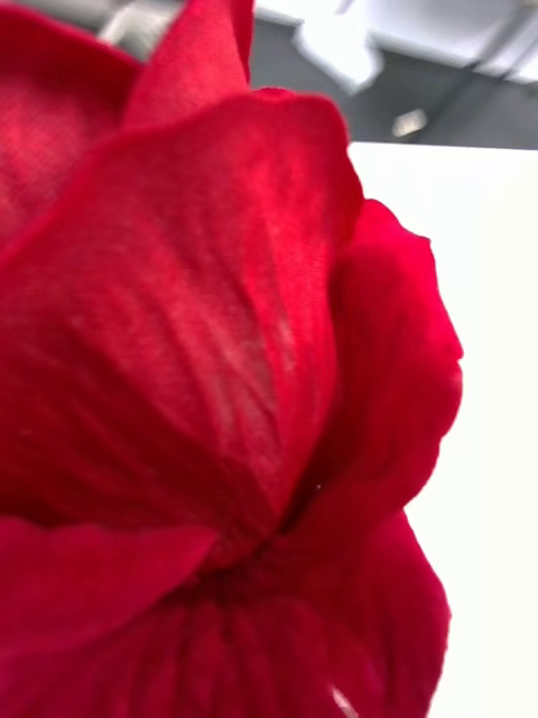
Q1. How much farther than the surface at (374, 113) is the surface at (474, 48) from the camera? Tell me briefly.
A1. 0.44 m more distance.

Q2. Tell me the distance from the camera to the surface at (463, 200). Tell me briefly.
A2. 0.56 m or so.

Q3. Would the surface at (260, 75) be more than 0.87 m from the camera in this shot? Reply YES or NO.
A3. YES

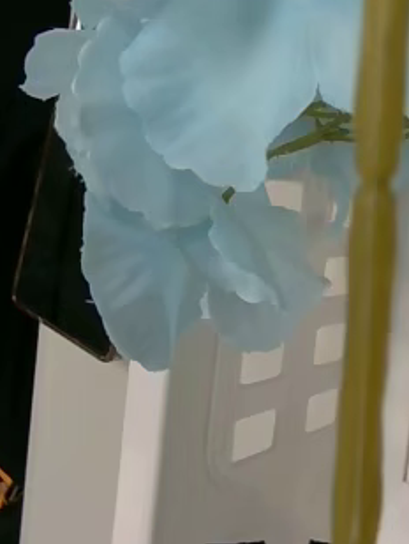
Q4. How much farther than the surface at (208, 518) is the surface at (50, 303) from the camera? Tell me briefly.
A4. 0.15 m more distance.

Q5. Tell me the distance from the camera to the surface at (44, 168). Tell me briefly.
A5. 0.37 m or so.

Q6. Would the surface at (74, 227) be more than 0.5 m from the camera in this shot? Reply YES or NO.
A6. NO

